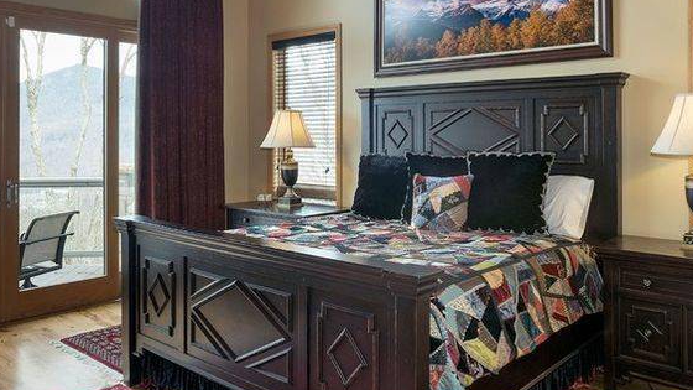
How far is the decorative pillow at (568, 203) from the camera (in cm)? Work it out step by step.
Edges: (571, 175), (571, 240)
Physical span ≈ 37.1 cm
Apparent span = 240 - 175 = 65 px
Focal length ≈ 620 px
Depth = focal length × physical span / apparent span = 620 × 37.1 / 65 = 353.9 cm
